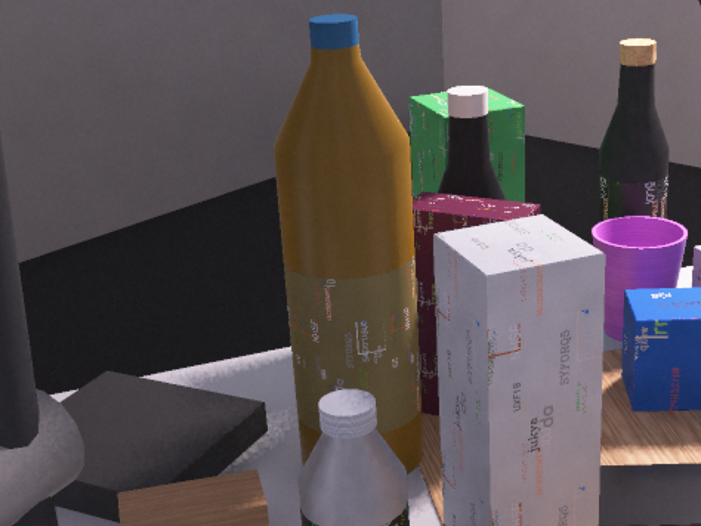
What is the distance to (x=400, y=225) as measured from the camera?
768 mm

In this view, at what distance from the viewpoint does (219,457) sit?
0.848 metres

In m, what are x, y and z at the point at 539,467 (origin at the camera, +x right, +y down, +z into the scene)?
(0.109, 0.119, 0.688)

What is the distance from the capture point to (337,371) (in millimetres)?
789

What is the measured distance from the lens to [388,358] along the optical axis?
791 millimetres

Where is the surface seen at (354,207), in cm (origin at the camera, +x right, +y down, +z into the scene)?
(0.2, -3.4, 74.6)

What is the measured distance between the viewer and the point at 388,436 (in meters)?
0.811

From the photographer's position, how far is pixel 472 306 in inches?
25.98

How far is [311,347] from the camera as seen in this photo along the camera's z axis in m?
0.792

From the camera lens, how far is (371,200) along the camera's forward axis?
2.454ft

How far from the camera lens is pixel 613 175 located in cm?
104.5

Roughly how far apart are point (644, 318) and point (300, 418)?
0.260 meters

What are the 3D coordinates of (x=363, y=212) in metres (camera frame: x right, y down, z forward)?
(0.008, -0.032, 0.749)
